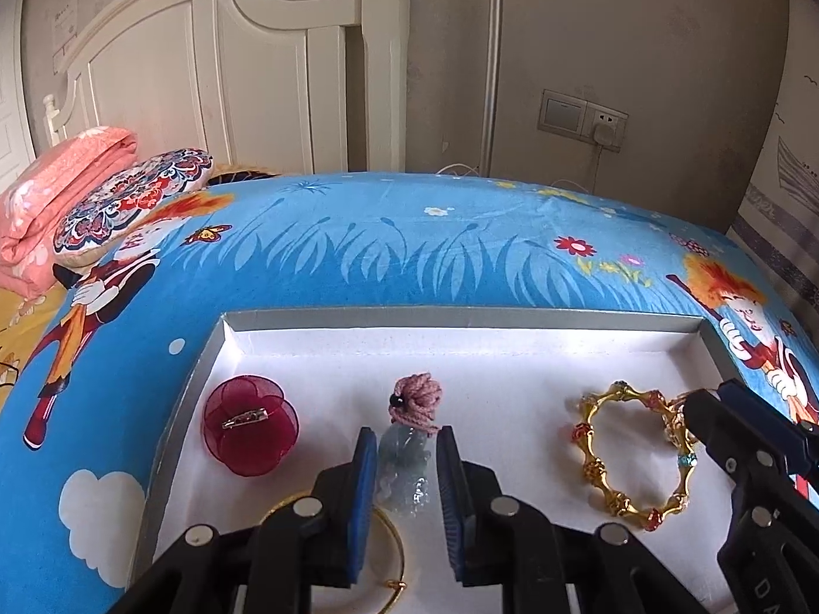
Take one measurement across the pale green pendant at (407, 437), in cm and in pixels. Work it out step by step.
Real size ≈ 5.4 cm
Opposite edges: (395, 510), (419, 373)
Size in the image = √((419 - 395)² + (510 - 373)²) = 139 px
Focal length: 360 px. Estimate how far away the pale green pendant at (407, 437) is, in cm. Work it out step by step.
Depth = focal length · real size / size in the image = 360 · 5.4 / 139 = 14.0 cm
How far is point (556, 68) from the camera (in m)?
0.474
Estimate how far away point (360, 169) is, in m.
0.702
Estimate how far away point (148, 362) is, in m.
0.185
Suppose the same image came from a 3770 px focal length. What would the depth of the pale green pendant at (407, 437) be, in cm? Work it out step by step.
Depth = focal length · real size / size in the image = 3770 · 5.4 / 139 = 146.5 cm
